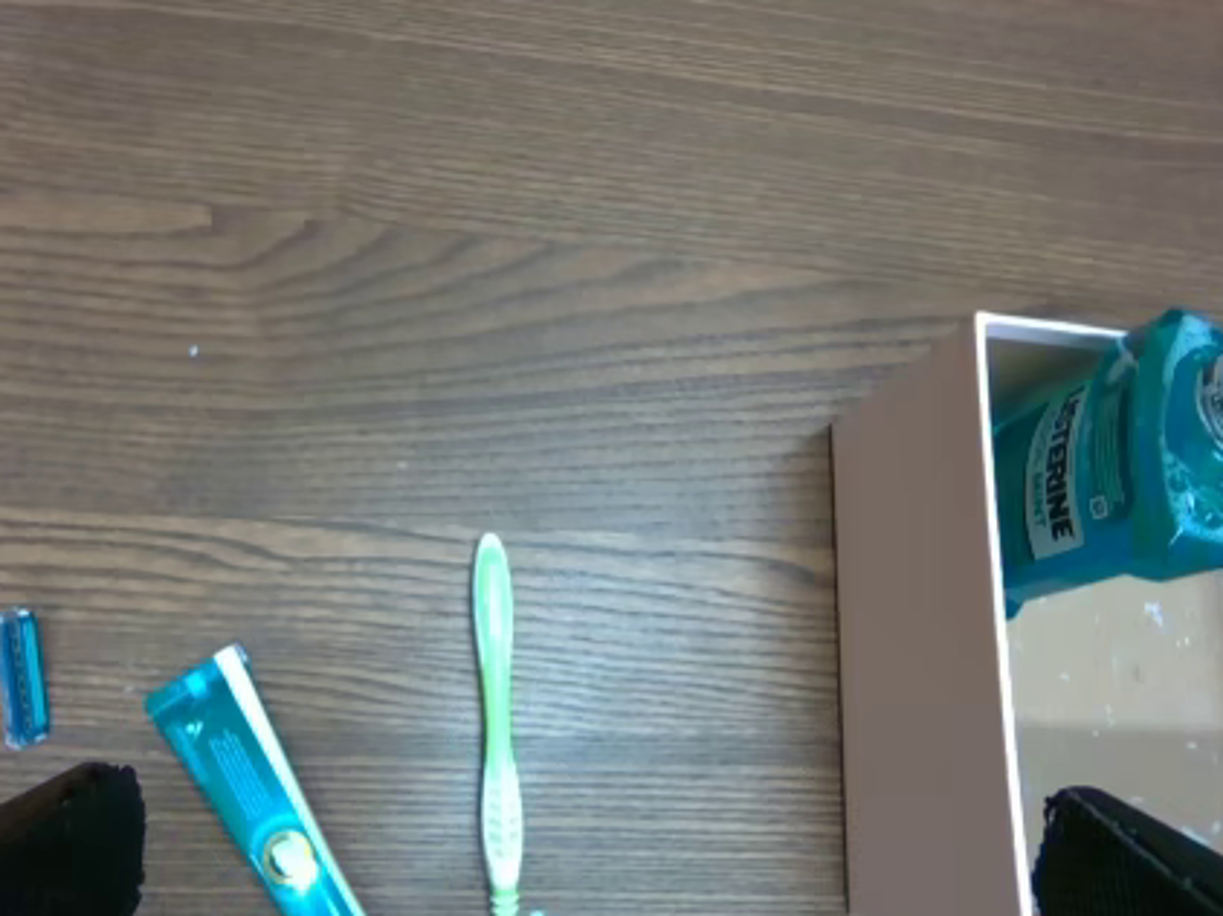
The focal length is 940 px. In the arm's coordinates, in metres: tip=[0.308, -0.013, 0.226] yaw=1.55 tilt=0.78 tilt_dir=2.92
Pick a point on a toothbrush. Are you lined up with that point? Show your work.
Toothbrush: pixel (499, 775)
Where the gripper would land if it went straight down: (444, 790)
Offset right in the picture ≈ 0.018 m
Offset up in the picture ≈ 0.005 m
Picture right, in the arm's axes = (cos(yaw), sin(yaw)) = (cos(1.55), sin(1.55)) = (0.021, 1.000)
Picture up, in the arm's axes = (-sin(yaw), cos(yaw)) = (-1.000, 0.021)
Move = offset right × picture right + offset up × picture up = 0.018 × (0.021, 1.000) + 0.005 × (-1.000, 0.021) = (-0.005, 0.018) m
Target = tip + move = (0.308, -0.013) + (-0.005, 0.018) = (0.303, 0.005) m
Length of the move = √((-0.005)² + 0.018²) = 0.019 m
Lined up (within 0.02 m)? 0.019 < 0.02, so yes
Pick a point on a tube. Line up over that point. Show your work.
Tube: pixel (268, 836)
Where the gripper would land if it went straight down: (444, 790)
Offset right in the picture ≈ -0.054 m
Offset up in the picture ≈ -0.014 m
Picture right, in the arm's axes = (cos(yaw), sin(yaw)) = (cos(1.55), sin(1.55)) = (0.021, 1.000)
Picture up, in the arm's axes = (-sin(yaw), cos(yaw)) = (-1.000, 0.021)
Move = offset right × picture right + offset up × picture up = -0.054 × (0.021, 1.000) + (-0.014) × (-1.000, 0.021) = (0.013, -0.054) m
Target = tip + move = (0.308, -0.013) + (0.013, -0.054) = (0.321, -0.067) m
Length of the move = √(0.013² + (-0.054)²) = 0.056 m
Lined up already (within 0.02 m)? 0.056 ≥ 0.02, so no
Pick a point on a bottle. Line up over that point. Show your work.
Bottle: pixel (1134, 468)
Where the gripper would land if it went straight down: (444, 790)
Offset right in the picture ≈ 0.175 m
Offset up in the picture ≈ 0.086 m
Picture right, in the arm's axes = (cos(yaw), sin(yaw)) = (cos(1.55), sin(1.55)) = (0.021, 1.000)
Picture up, in the arm's axes = (-sin(yaw), cos(yaw)) = (-1.000, 0.021)
Move = offset right × picture right + offset up × picture up = 0.175 × (0.021, 1.000) + 0.086 × (-1.000, 0.021) = (-0.082, 0.177) m
Target = tip + move = (0.308, -0.013) + (-0.082, 0.177) = (0.226, 0.164) m
Length of the move = √((-0.082)² + 0.177²) = 0.195 m
Lined up already (within 0.02 m)? 0.195 ≥ 0.02, so no
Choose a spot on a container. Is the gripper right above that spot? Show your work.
Container: pixel (931, 691)
Where the gripper would land if it went straight down: (444, 790)
Offset right in the picture ≈ 0.142 m
Offset up in the picture ≈ 0.031 m
Picture right, in the arm's axes = (cos(yaw), sin(yaw)) = (cos(1.55), sin(1.55)) = (0.021, 1.000)
Picture up, in the arm's axes = (-sin(yaw), cos(yaw)) = (-1.000, 0.021)
Move = offset right × picture right + offset up × picture up = 0.142 × (0.021, 1.000) + 0.031 × (-1.000, 0.021) = (-0.028, 0.143) m
Target = tip + move = (0.308, -0.013) + (-0.028, 0.143) = (0.280, 0.130) m
Length of the move = √((-0.028)² + 0.143²) = 0.146 m
Lined up (within 0.02 m)? 0.146 ≥ 0.02, so no
